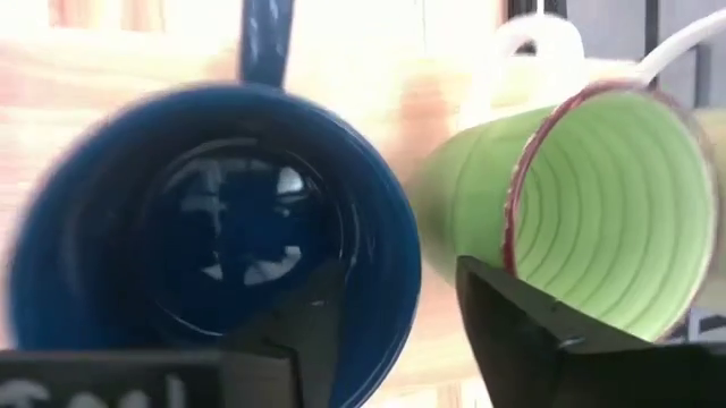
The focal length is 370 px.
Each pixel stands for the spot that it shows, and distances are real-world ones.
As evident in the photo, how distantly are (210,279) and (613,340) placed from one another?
14.2cm

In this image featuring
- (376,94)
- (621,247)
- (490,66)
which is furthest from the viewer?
(490,66)

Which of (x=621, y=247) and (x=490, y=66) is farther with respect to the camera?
(x=490, y=66)

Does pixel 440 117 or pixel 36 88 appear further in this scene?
pixel 440 117

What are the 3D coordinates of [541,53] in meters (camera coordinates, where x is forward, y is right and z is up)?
(0.230, 0.112, 0.095)

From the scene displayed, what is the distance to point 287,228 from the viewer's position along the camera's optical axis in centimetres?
16.1

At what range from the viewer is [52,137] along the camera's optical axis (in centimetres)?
15.4

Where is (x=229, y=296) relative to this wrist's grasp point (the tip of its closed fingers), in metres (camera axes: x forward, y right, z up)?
(0.048, -0.068, -0.020)

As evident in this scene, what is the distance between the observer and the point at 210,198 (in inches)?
5.98

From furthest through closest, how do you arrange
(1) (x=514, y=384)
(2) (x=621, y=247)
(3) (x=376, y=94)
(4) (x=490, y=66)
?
(4) (x=490, y=66), (3) (x=376, y=94), (2) (x=621, y=247), (1) (x=514, y=384)

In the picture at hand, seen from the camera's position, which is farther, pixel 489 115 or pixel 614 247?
pixel 489 115

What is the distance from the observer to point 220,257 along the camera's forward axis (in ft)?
0.51

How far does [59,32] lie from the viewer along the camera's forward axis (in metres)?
0.15

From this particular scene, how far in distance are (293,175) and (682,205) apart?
147mm

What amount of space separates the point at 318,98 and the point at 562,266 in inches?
5.49

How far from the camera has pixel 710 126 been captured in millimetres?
140

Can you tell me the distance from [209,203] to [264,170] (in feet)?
0.09

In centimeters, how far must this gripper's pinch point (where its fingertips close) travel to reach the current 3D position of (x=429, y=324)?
11.9

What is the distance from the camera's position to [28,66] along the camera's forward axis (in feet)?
0.49

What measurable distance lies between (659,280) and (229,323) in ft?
0.55

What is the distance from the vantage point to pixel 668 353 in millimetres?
42

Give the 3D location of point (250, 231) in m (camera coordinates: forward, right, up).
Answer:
(0.158, -0.049, -0.011)

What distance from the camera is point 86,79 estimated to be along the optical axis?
6.16 inches

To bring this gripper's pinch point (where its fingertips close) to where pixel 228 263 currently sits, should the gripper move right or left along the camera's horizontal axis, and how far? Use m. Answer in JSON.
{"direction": "left", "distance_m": 0.068}

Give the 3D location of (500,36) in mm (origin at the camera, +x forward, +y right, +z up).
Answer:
(220, 82, 101)

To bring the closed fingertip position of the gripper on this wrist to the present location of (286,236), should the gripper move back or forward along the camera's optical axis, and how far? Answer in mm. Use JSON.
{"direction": "forward", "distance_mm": 53}

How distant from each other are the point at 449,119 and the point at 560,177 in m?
0.07
